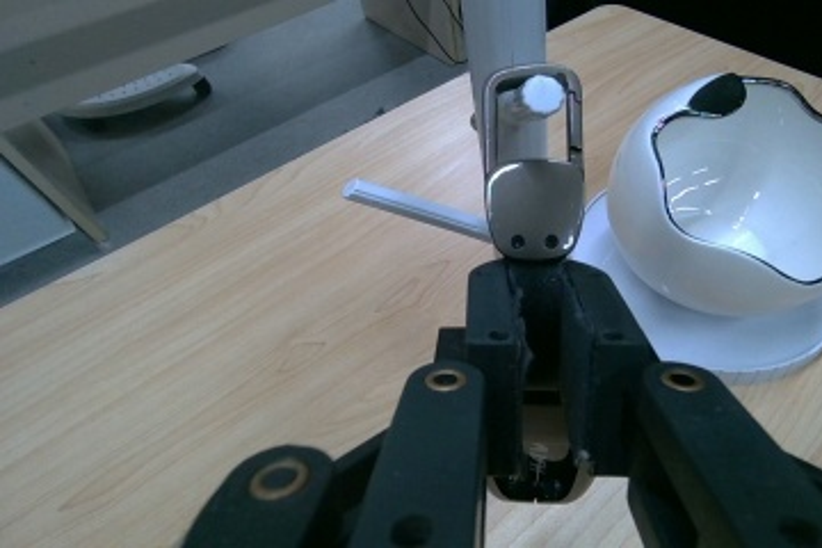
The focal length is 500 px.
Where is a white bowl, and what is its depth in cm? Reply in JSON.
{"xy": [740, 218], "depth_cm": 31.2}
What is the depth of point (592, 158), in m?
0.404
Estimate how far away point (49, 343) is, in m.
0.329
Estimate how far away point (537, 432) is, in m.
0.104
